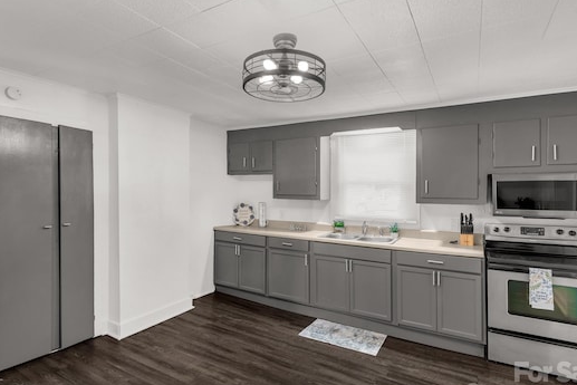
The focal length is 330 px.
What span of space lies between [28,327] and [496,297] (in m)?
4.00

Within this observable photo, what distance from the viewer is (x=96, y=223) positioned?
3.20 m

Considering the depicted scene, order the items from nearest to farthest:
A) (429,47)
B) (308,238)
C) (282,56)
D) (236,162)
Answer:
(282,56)
(429,47)
(308,238)
(236,162)

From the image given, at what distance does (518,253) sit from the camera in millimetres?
3098

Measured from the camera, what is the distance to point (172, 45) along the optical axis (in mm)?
2070

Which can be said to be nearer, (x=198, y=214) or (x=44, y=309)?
(x=44, y=309)

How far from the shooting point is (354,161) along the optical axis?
4298mm

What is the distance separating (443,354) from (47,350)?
3.56 metres

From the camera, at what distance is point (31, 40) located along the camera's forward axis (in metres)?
2.00

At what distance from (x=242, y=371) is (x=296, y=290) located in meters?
1.39

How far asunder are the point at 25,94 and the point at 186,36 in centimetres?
175

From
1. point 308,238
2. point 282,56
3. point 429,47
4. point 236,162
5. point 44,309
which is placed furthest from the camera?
point 236,162

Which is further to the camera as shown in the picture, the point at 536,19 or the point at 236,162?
the point at 236,162

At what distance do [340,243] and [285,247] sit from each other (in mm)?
729

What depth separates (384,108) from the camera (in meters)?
3.74

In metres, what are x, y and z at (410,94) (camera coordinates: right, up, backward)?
(1.15, 0.94, -3.19)

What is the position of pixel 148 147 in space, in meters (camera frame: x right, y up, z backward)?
(-1.53, 0.49, -3.52)

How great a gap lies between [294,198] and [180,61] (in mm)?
2456

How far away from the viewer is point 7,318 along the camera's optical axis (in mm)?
2544

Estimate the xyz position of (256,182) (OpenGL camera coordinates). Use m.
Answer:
(-0.50, 0.15, -4.99)

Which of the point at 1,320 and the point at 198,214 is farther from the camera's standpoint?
the point at 198,214

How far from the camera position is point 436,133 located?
354cm

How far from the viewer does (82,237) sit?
3.06 metres
